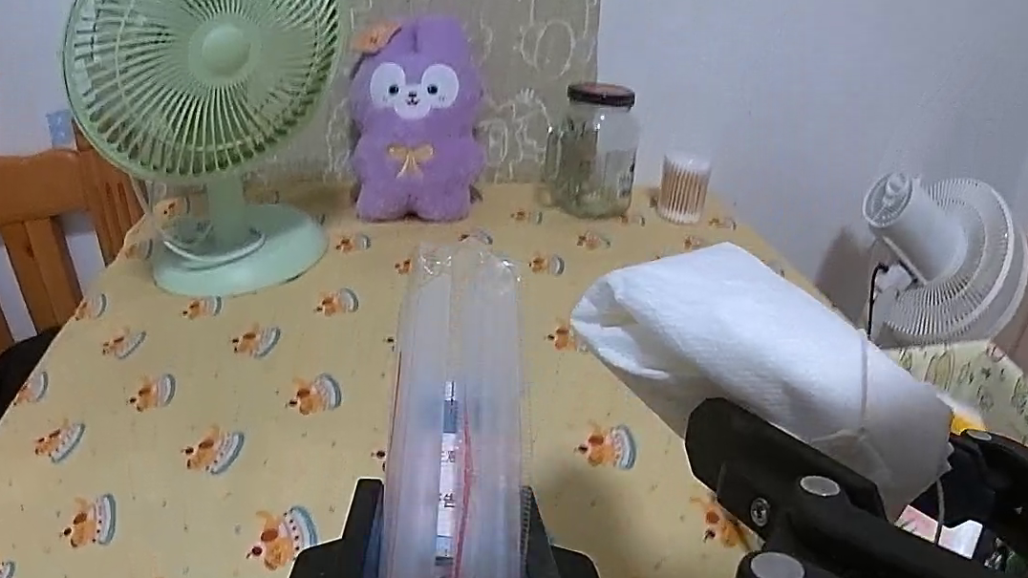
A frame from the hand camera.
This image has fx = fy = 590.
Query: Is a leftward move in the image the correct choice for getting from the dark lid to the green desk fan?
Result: yes
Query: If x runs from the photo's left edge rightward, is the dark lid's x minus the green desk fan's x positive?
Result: yes
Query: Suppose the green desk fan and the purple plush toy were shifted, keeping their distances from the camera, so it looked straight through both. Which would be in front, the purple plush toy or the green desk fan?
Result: the green desk fan
